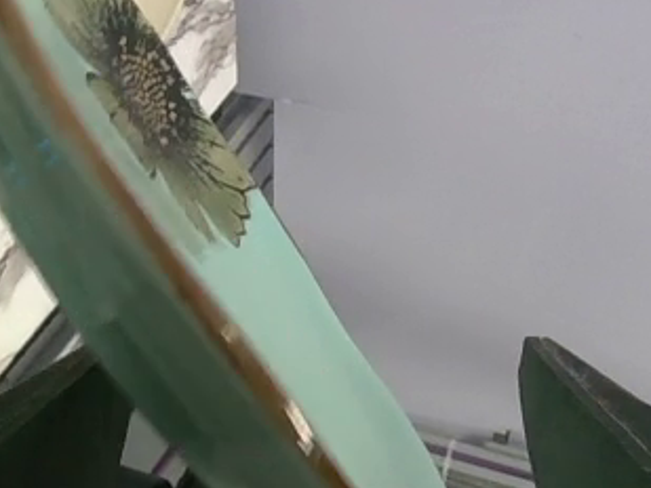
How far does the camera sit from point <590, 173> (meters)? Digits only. 0.536
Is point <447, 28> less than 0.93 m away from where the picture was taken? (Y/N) Y
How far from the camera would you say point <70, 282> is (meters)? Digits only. 0.100
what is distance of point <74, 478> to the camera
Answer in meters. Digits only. 0.122
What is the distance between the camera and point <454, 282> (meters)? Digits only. 0.633
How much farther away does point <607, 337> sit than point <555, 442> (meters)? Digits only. 0.499
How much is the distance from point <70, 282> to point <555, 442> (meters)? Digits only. 0.073
